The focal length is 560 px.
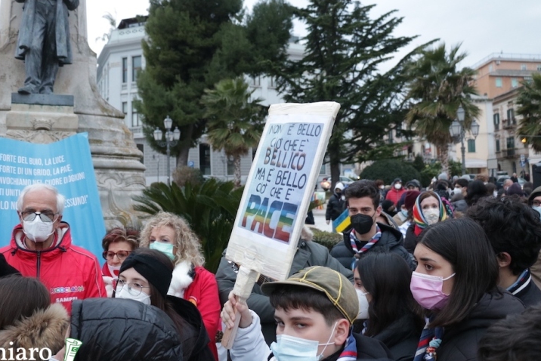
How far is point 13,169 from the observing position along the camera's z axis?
584 cm

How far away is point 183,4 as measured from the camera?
37.7 meters

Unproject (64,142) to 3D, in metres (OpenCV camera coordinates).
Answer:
(-2.35, -0.44, 6.34)

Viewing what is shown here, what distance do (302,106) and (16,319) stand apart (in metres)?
1.61

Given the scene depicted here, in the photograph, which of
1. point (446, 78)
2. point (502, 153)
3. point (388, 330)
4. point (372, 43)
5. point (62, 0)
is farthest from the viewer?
point (502, 153)

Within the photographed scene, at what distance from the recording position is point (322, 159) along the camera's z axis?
8.65 ft

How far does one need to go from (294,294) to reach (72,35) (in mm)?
8513

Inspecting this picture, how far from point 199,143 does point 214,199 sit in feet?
149

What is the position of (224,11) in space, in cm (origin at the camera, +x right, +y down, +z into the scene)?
(-324, -1176, 3854)

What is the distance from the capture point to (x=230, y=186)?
6.50 metres

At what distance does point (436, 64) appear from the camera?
1092 inches

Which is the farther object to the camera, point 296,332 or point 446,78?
point 446,78

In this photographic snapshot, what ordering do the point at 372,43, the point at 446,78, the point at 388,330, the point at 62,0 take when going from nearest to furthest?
the point at 388,330 < the point at 62,0 < the point at 446,78 < the point at 372,43

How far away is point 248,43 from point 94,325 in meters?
35.9

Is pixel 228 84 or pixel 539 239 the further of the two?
pixel 228 84

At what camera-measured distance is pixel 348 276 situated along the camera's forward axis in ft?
13.6

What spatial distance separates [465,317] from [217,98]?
2787 centimetres

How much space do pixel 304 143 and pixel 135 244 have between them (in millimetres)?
2156

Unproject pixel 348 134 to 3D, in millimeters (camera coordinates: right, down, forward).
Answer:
(5600, -3276, 39775)

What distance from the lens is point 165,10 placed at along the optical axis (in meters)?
37.2

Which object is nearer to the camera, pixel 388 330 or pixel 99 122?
pixel 388 330

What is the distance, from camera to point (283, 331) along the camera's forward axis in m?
2.27

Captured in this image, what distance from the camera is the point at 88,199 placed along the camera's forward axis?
6087 millimetres
